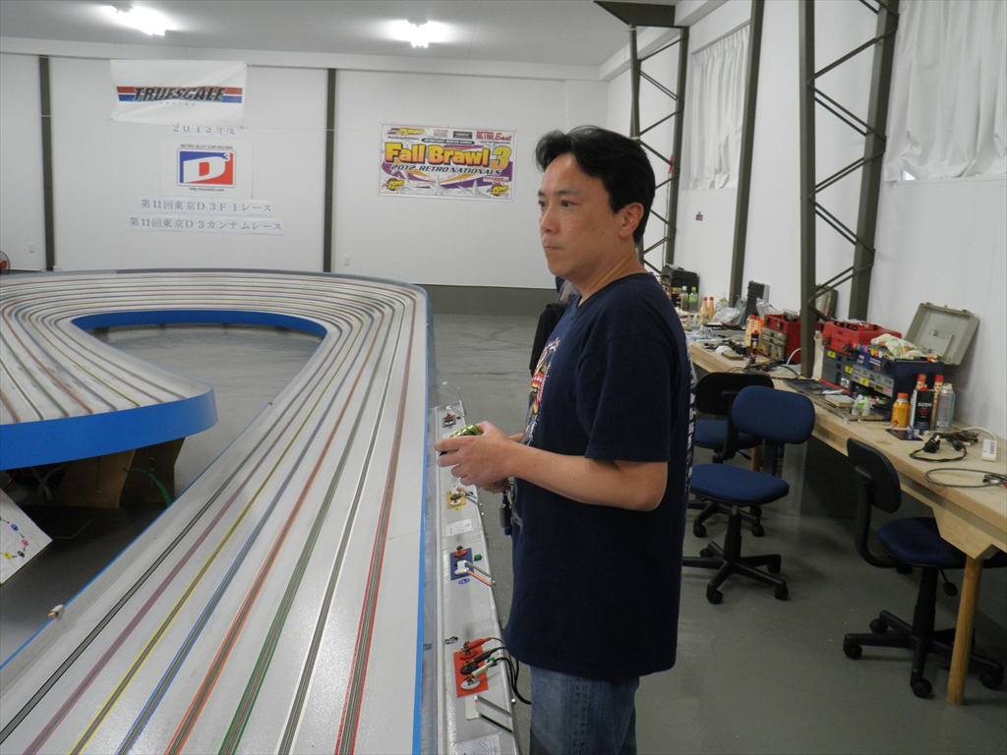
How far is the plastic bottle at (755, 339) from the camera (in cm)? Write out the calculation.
Edge pixels: (754, 315), (753, 357)
Real size ≈ 25.8 cm
Size in pixels = √((754 - 753)² + (357 - 315)²) = 42 px
Focal length ≈ 990 px
Distance from the camera = focal length · real size / size in pixels = 990 · 25.8 / 42 = 608.1 cm
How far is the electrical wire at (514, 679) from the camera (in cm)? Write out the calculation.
Edge pixels: (505, 654), (522, 703)
Real size ≈ 9.8 cm
Size in pixels = √((522 - 505)² + (703 - 654)²) = 52 px
Distance from the camera = focal length · real size / size in pixels = 990 · 9.8 / 52 = 186.6 cm
